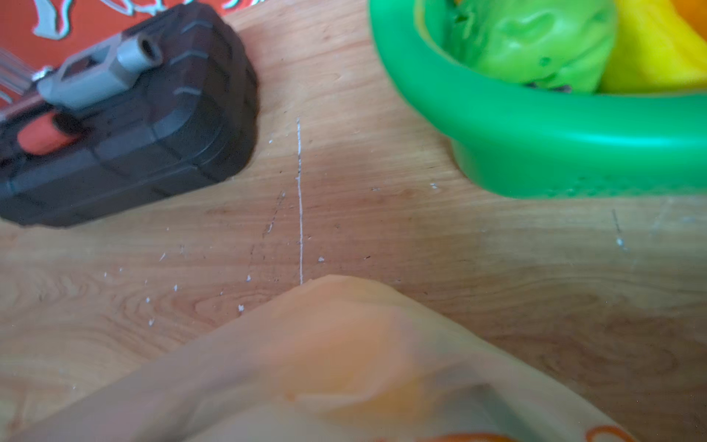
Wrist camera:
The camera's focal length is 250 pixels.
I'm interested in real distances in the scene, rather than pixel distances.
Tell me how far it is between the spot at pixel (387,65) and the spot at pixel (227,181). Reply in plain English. Roughly 17.9 cm.
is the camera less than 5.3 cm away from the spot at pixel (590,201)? No
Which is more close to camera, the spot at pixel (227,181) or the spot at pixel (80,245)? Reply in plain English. The spot at pixel (227,181).
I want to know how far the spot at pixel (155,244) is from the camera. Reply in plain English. 21.2 cm.
